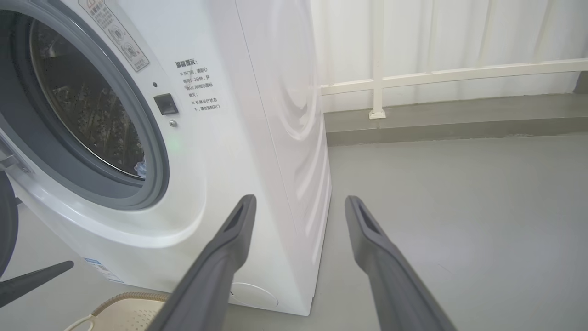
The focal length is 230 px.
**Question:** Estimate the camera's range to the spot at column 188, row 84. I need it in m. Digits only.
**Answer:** 0.199

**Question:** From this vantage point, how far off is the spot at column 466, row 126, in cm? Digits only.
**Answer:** 85.0

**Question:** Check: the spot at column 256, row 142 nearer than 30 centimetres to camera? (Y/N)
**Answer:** Y.

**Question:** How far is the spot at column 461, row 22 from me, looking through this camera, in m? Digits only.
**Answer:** 0.803

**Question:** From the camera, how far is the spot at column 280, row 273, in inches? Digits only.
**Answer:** 14.1

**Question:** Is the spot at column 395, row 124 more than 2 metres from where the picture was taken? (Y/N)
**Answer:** N.

